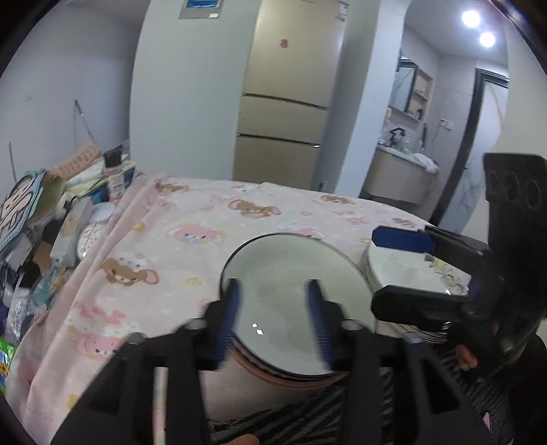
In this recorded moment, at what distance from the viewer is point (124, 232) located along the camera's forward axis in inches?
9.82

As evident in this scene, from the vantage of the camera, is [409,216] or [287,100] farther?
[287,100]

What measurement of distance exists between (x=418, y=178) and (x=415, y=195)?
20.9 cm

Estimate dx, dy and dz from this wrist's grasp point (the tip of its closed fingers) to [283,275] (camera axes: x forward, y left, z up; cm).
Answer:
(3.6, -0.8, -0.1)

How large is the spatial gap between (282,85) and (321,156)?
882 millimetres

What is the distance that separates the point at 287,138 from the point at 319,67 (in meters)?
0.503

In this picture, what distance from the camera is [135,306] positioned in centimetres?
17.7

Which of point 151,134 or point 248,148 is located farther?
point 151,134

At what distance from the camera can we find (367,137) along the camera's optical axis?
1326 mm

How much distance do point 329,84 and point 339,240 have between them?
44.43 inches

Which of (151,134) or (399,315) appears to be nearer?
(399,315)

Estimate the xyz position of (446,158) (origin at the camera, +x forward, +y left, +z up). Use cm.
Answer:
(151.9, -178.5, 74.4)

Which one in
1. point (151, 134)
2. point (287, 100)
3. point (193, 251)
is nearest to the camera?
point (193, 251)

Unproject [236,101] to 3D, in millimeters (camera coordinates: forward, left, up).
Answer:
(1431, 298, 1028)

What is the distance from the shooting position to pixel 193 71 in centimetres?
119.3

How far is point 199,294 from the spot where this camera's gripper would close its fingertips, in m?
0.125

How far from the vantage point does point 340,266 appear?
0.173m

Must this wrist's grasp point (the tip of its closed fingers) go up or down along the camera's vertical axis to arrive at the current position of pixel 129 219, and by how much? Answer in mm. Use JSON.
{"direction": "up", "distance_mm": 51}

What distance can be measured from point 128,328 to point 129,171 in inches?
15.08

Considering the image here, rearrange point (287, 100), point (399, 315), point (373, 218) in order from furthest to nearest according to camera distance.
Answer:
point (287, 100), point (373, 218), point (399, 315)

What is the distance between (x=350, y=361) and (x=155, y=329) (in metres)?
0.185

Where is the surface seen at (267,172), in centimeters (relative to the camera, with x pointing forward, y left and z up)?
(129.8, 3.9, 36.8)

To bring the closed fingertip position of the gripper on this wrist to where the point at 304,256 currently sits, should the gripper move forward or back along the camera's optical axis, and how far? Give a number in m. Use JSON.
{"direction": "forward", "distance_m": 0.046}

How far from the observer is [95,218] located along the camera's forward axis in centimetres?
24.5

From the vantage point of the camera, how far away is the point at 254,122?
3.610 feet

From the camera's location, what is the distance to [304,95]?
1.039m

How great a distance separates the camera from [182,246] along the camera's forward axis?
27.8cm
